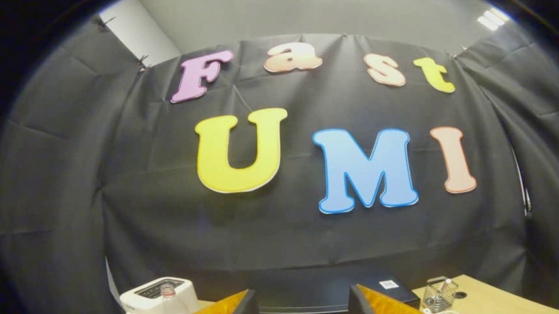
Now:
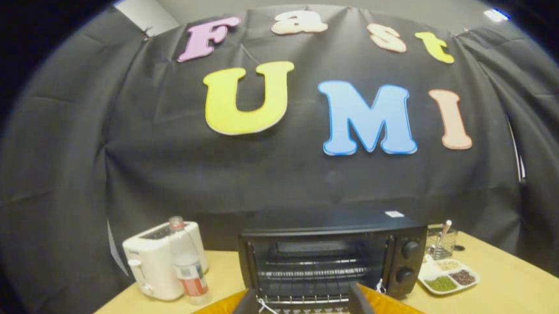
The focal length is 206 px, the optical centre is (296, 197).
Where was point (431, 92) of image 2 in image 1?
[432, 131]
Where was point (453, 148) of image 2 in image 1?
[457, 193]
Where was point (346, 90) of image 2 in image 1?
[343, 140]
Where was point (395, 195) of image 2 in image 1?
[395, 250]
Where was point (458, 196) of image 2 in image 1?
[461, 241]
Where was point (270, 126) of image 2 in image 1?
[263, 184]
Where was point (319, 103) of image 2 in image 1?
[314, 156]
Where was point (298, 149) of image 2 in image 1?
[294, 207]
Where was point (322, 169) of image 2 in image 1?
[318, 228]
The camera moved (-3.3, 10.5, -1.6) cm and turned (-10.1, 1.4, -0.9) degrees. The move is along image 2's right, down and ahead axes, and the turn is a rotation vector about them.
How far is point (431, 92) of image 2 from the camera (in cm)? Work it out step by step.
Same point in image 1: (432, 131)
Lens distortion: too large to triangulate
Estimated depth ≈ 64.6 cm
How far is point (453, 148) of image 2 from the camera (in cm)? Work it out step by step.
Same point in image 1: (457, 193)
Lens distortion: too large to triangulate
Estimated depth ≈ 65.7 cm
